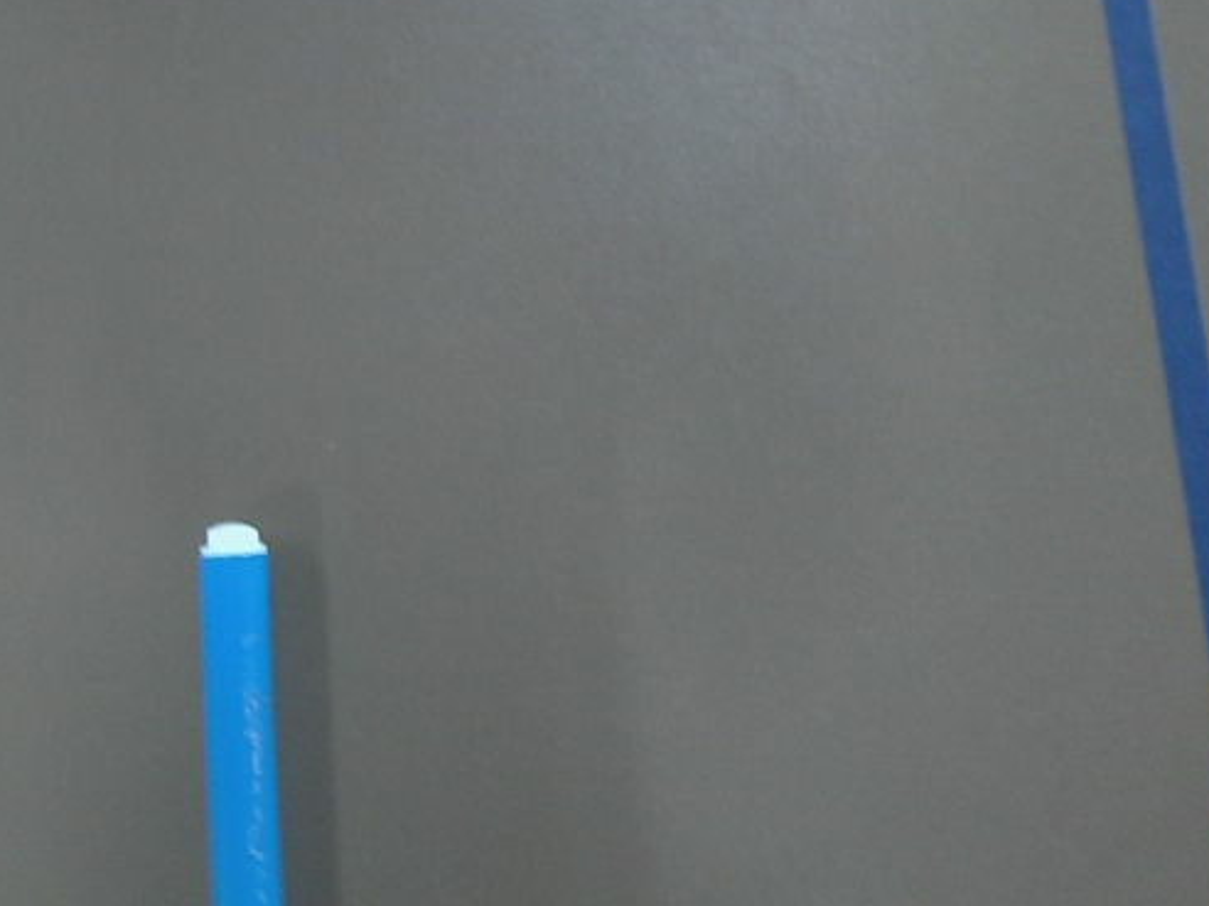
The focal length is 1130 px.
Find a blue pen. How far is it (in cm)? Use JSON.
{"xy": [232, 568], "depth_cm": 25.3}
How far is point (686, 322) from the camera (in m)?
0.26
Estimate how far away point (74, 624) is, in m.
0.27
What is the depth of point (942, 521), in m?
0.25
